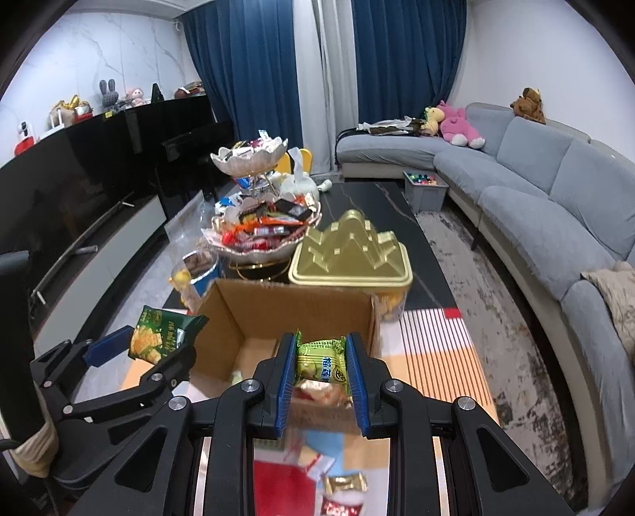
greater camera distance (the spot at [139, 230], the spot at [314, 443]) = spot at [139, 230]
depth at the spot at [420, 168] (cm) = 164
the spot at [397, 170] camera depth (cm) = 168
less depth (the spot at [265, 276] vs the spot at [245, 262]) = spot at [245, 262]
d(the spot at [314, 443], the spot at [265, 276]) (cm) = 39
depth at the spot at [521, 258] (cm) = 75
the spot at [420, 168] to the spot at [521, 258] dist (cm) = 115
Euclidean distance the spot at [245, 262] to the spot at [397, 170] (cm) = 159
